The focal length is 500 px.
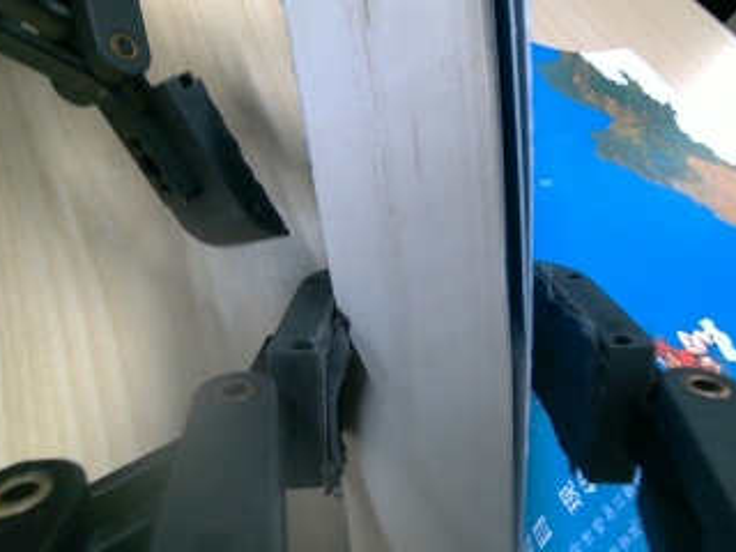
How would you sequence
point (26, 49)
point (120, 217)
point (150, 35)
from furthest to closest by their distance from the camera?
point (150, 35) → point (120, 217) → point (26, 49)

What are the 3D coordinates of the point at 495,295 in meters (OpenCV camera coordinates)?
(0.019, 0.003, 0.073)

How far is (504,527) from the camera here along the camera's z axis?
81 millimetres

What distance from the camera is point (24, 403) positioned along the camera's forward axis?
0.117 metres

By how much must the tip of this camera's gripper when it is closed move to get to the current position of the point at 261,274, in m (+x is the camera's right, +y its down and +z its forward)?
(-0.048, -0.007, 0.046)

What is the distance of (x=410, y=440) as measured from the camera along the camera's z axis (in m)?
0.085

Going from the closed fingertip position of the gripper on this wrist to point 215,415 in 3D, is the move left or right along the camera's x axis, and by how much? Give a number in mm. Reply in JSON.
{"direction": "left", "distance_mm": 34}

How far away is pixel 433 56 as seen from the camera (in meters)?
0.069

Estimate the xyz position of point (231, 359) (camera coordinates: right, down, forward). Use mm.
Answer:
(-37, 23, 139)

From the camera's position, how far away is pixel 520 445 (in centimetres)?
8.0

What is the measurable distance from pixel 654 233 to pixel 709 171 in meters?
0.094

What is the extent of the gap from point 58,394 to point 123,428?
1.7 cm

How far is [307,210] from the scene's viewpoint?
0.590ft

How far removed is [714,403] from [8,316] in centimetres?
14.8

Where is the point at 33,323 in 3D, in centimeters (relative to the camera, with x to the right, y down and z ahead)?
(-8.3, 1.2, 12.8)

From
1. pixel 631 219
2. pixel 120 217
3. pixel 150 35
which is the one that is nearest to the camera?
pixel 120 217

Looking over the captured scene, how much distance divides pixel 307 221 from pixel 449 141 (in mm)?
110

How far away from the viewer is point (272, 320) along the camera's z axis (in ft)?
0.490

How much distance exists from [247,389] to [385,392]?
27 millimetres

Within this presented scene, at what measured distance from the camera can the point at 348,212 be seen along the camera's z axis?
8.3cm

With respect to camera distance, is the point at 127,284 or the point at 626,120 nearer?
the point at 127,284

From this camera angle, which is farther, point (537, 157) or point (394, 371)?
point (537, 157)

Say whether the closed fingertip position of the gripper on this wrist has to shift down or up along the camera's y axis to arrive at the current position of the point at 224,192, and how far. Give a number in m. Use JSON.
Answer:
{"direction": "up", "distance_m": 0.025}

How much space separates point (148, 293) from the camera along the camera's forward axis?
0.142 metres

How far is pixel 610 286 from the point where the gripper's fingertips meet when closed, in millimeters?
122

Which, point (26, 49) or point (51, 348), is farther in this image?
point (51, 348)
